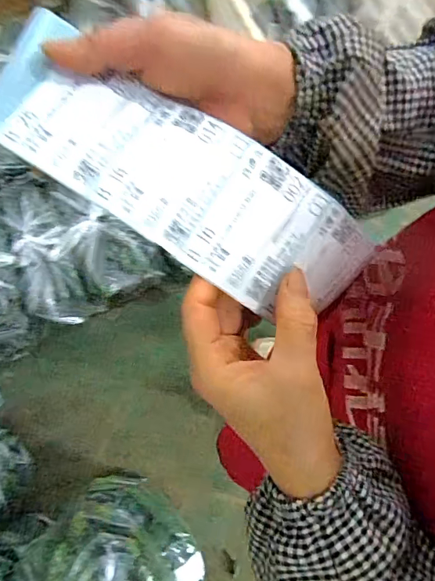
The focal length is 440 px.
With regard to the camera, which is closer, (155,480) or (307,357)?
(307,357)

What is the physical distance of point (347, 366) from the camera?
39.0 centimetres

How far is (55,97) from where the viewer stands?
21.4cm

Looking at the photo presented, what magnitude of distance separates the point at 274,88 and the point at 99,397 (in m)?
1.090

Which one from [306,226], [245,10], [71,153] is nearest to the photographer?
[71,153]

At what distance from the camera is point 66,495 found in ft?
3.641

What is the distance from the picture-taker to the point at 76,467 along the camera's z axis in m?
1.144

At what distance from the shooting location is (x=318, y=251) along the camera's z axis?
0.774 ft

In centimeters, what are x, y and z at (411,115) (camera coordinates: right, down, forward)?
(11.7, -10.6, 26.9)

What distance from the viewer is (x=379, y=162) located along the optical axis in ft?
0.938

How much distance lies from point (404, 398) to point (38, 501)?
1112mm

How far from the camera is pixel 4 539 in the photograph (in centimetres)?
93.1

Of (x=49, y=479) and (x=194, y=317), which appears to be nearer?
(x=194, y=317)

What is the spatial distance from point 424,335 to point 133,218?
17.5cm

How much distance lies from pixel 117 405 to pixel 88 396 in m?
0.085

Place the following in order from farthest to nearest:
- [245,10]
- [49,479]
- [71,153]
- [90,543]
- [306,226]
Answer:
[49,479] > [245,10] > [90,543] > [306,226] > [71,153]

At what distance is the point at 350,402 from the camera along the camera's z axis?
1.252 feet

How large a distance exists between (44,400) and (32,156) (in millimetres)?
1125

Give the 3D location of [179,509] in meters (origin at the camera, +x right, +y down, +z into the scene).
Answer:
(-0.100, 0.575, 1.138)

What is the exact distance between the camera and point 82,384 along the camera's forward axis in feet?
3.888

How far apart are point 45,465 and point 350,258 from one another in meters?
1.145

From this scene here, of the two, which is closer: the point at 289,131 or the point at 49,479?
the point at 289,131

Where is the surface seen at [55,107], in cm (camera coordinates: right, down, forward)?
(-8.0, -8.9, 21.3)
